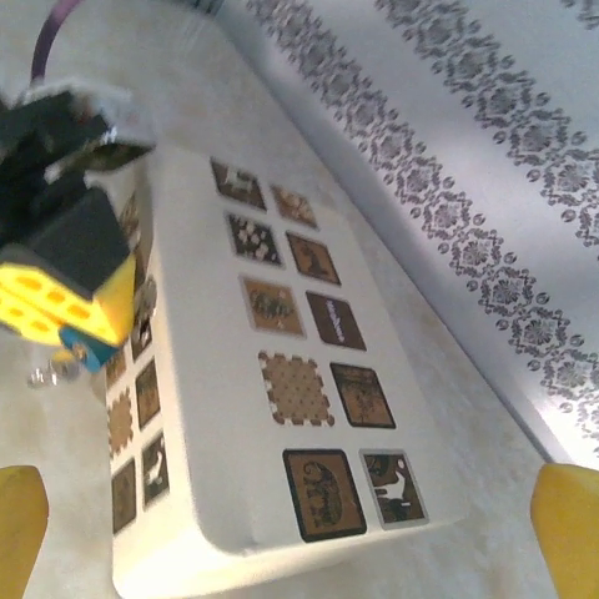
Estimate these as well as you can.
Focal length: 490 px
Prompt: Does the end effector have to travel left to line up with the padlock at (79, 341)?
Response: Yes.

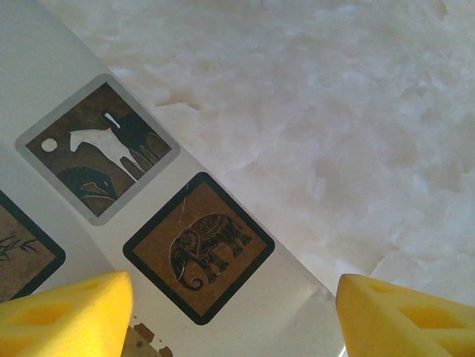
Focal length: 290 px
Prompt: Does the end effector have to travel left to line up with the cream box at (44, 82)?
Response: Yes.

